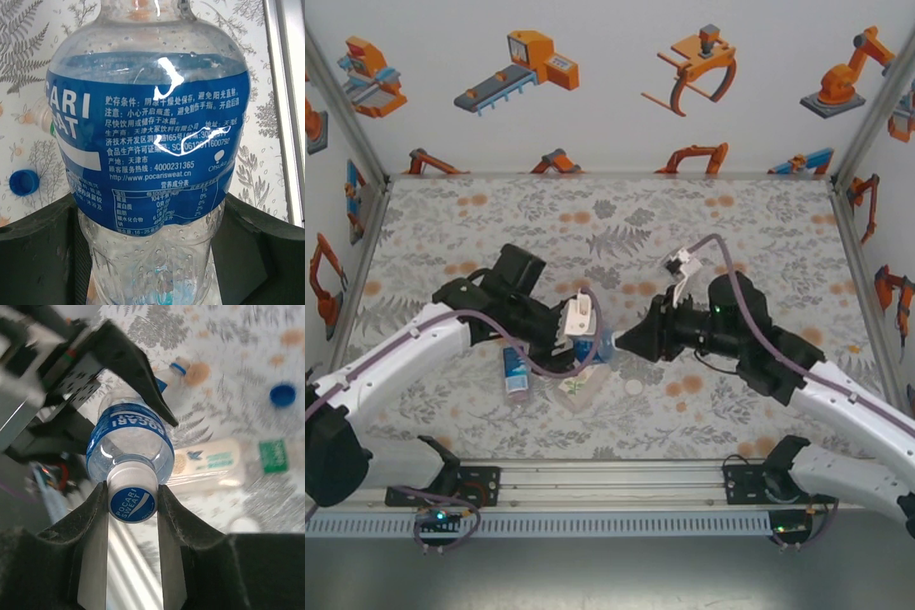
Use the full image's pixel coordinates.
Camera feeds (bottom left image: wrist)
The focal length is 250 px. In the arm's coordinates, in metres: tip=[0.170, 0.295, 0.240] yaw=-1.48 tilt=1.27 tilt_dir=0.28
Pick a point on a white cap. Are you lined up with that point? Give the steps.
White cap: pixel (132, 494)
Where the gripper would land, going straight down: (135, 488)
Gap right in the image ≈ 0.006 m
Gap up in the image ≈ -0.007 m
Image right, in the arm's axes = (cos(yaw), sin(yaw)) = (cos(-1.48), sin(-1.48)) = (0.091, -0.996)
Image up, in the arm's axes = (-sin(yaw), cos(yaw)) = (0.996, 0.091)
Move = gap right × image right + gap up × image up = 0.006 × (0.091, -0.996) + (-0.007) × (0.996, 0.091) = (-0.006, -0.007) m
New position = tip + move = (0.170, 0.295) + (-0.006, -0.007) = (0.164, 0.288) m
Length of the move = √((-0.006)² + (-0.007)²) = 0.009 m
Lined up (within 0.02 m)? 0.009 < 0.02, so yes
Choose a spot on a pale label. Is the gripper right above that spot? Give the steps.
Pale label: pixel (213, 464)
Where the gripper would land, going straight down: (135, 488)
Gap right in the image ≈ 0.004 m
Gap up in the image ≈ 0.061 m
Image right, in the arm's axes = (cos(yaw), sin(yaw)) = (cos(-1.48), sin(-1.48)) = (0.091, -0.996)
Image up, in the arm's axes = (-sin(yaw), cos(yaw)) = (0.996, 0.091)
Move = gap right × image right + gap up × image up = 0.004 × (0.091, -0.996) + 0.061 × (0.996, 0.091) = (0.061, 0.002) m
New position = tip + move = (0.170, 0.295) + (0.061, 0.002) = (0.231, 0.297) m
Length of the move = √(0.061² + 0.002²) = 0.061 m
Lined up (within 0.02 m)? 0.061 ≥ 0.02, so no
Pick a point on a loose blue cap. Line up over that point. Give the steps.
Loose blue cap: pixel (282, 394)
Where the gripper would land, going straight down: (135, 488)
Gap right in the image ≈ 0.092 m
Gap up in the image ≈ 0.159 m
Image right, in the arm's axes = (cos(yaw), sin(yaw)) = (cos(-1.48), sin(-1.48)) = (0.091, -0.996)
Image up, in the arm's axes = (-sin(yaw), cos(yaw)) = (0.996, 0.091)
Move = gap right × image right + gap up × image up = 0.092 × (0.091, -0.996) + 0.159 × (0.996, 0.091) = (0.167, -0.077) m
New position = tip + move = (0.170, 0.295) + (0.167, -0.077) = (0.337, 0.218) m
Length of the move = √(0.167² + (-0.077)²) = 0.184 m
Lined up already (within 0.02 m)? 0.184 ≥ 0.02, so no
